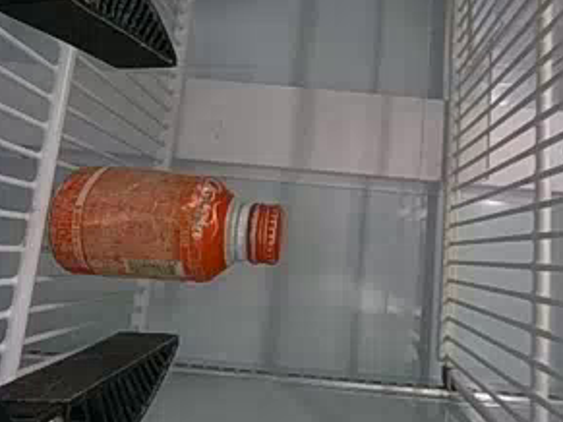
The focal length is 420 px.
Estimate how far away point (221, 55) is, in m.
0.431
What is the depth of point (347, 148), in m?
0.412
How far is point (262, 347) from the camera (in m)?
0.392
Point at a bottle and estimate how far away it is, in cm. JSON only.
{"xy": [144, 223], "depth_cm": 23.0}
